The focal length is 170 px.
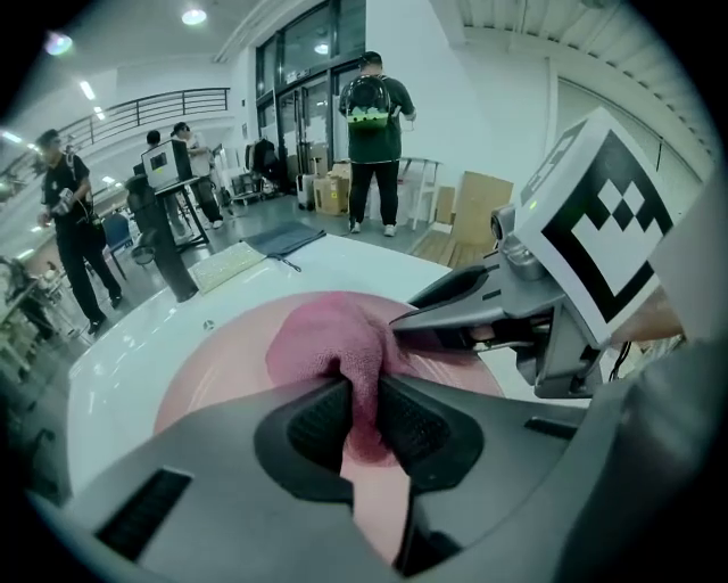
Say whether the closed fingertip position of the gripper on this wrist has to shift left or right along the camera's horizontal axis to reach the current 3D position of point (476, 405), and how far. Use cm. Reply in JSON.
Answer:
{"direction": "right", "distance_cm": 3.5}

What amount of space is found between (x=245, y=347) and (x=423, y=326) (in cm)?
15.5

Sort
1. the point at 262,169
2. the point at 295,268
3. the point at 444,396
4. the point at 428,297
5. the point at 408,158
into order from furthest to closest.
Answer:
the point at 262,169 > the point at 408,158 > the point at 295,268 > the point at 428,297 > the point at 444,396

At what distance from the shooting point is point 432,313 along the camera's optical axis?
11.5 cm

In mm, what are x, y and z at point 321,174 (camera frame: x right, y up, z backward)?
(-598, 1748, -2350)

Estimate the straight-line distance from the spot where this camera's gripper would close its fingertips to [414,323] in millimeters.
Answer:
43

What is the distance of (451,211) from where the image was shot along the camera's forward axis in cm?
205.0

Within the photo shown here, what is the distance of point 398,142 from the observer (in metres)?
1.161

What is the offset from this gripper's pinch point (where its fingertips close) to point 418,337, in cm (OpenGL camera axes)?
(3.5, 1.6, -1.3)

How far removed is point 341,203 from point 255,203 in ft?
7.544

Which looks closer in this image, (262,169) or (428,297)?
(428,297)

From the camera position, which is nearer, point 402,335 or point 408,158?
point 402,335

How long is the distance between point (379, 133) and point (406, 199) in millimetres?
900

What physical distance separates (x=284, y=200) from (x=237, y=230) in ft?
4.925

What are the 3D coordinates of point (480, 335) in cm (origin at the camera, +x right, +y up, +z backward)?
(7.5, -2.9, -9.3)

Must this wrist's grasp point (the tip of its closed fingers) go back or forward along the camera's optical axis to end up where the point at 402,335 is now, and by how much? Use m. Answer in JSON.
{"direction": "forward", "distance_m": 0.023}

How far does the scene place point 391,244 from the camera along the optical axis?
5.285 feet

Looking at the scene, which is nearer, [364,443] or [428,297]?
[364,443]

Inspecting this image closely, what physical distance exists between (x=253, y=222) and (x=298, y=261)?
2.488m

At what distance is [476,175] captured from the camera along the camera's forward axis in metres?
1.599

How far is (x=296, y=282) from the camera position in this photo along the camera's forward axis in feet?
0.848

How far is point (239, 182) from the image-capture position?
3.309m

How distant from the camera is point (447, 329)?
101mm

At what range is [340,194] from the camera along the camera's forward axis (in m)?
2.046

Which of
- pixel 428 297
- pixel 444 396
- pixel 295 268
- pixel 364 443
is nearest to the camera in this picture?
pixel 444 396

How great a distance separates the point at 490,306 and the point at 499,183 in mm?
2406

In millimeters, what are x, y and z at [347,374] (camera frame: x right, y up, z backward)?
(-7, -47, -89)
